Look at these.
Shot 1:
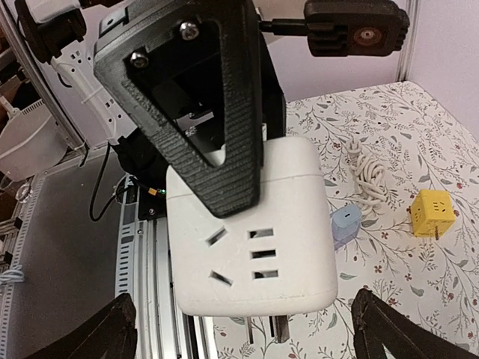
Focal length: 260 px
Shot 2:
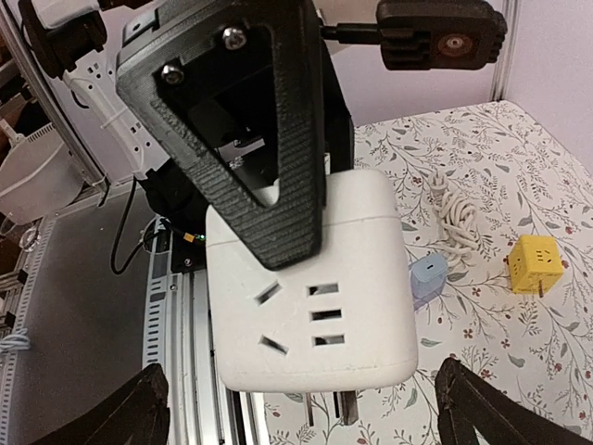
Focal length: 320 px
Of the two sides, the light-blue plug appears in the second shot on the right.
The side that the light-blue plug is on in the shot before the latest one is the right.
